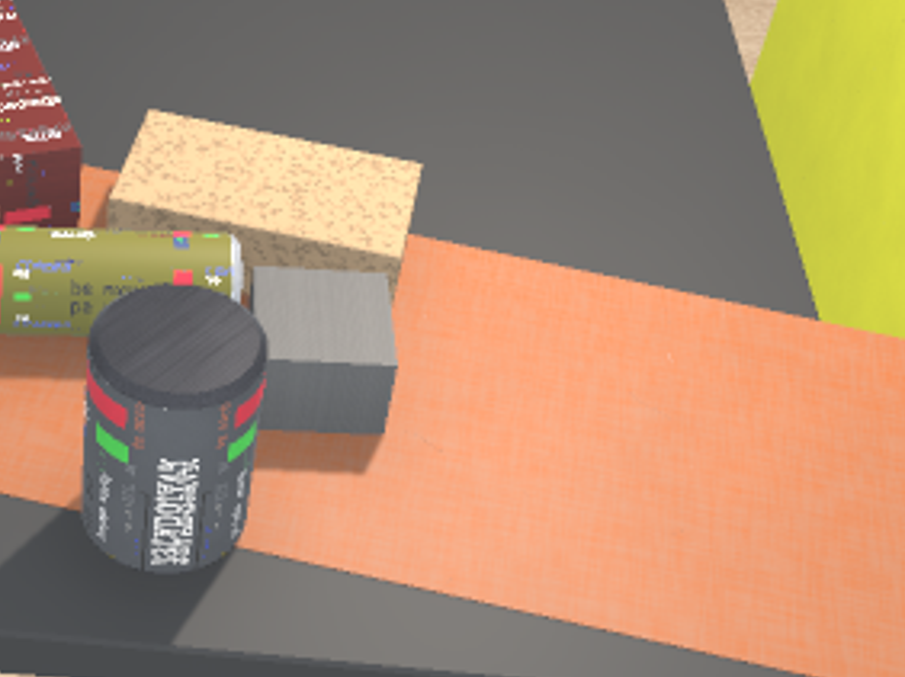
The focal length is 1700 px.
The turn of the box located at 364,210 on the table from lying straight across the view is 7 deg.
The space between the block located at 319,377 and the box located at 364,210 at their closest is 0.6 inches.
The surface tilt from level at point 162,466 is 90 deg.
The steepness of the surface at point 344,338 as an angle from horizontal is 0 deg.
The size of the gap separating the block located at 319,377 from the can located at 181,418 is 1.2 inches.
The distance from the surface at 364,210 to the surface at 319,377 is 4.7 inches.
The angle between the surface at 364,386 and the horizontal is 90 deg.
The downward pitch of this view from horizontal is 41 deg.
